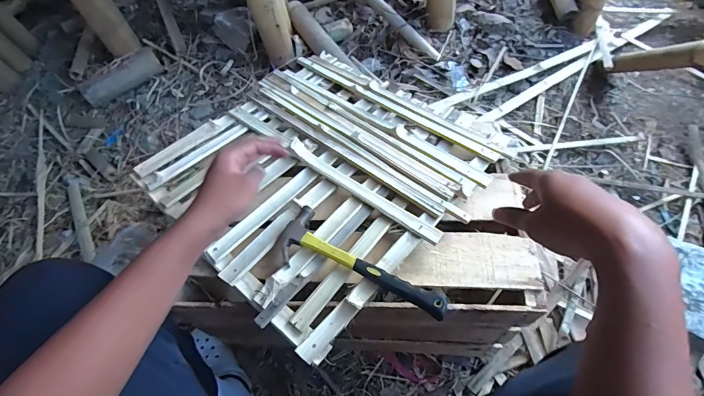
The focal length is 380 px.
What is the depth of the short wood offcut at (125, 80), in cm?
126.3
